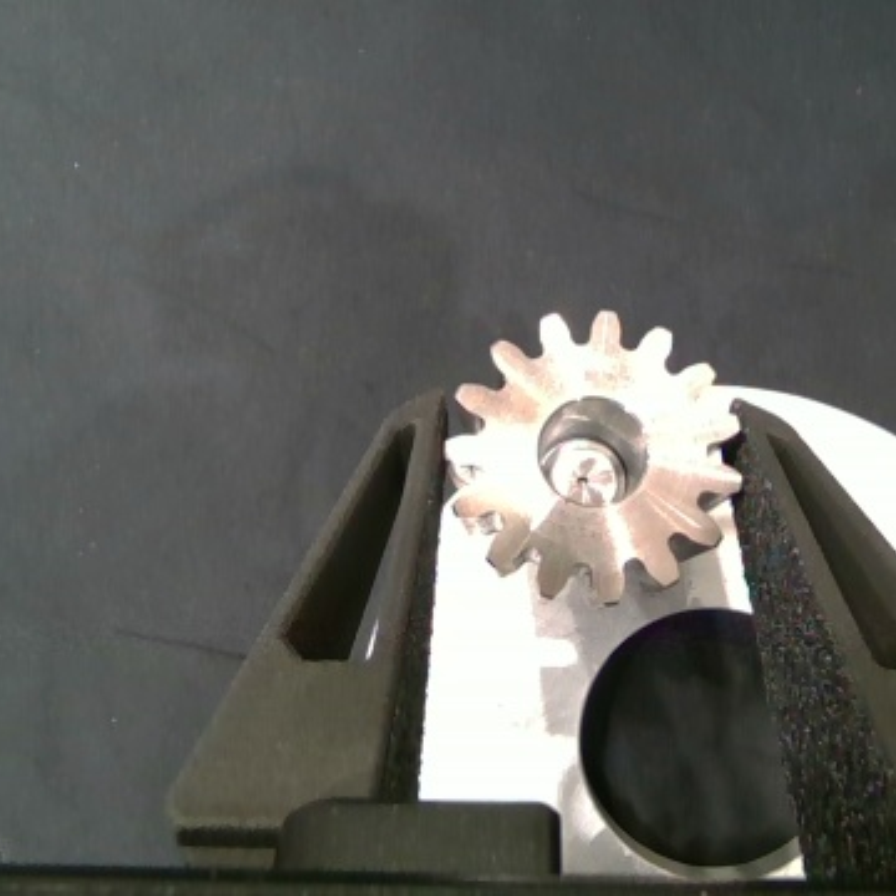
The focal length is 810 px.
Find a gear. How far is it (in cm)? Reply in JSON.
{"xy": [593, 476], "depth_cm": 11.4}
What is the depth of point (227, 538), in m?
0.17
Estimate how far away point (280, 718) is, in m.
0.07
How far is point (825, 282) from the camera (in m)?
0.17
